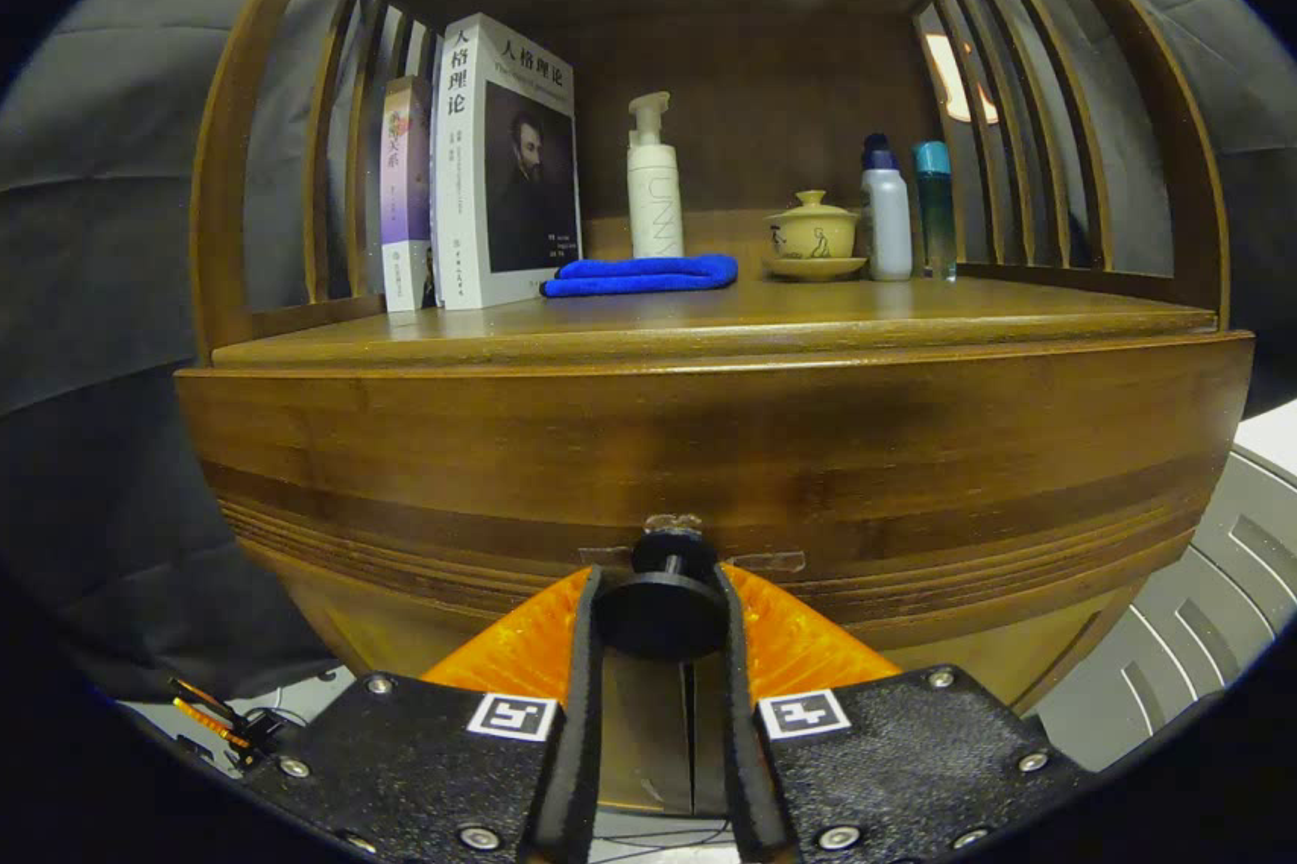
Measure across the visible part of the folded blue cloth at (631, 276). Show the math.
Real size ≈ 14.7 cm
Edge pixels: (550, 280), (736, 271)
Size in the image = √((736 − 550)² + (280 − 271)²) = 186 px
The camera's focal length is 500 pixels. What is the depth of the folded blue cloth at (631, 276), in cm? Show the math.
Distance = focal length × real size / size in the image = 500 × 14.7 / 186 = 39.5 cm
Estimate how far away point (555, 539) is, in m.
0.176
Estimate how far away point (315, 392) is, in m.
0.184
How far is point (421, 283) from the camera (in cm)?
38.8
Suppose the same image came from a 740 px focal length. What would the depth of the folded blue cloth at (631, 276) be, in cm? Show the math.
Distance = focal length × real size / size in the image = 740 × 14.7 / 186 = 58.5 cm
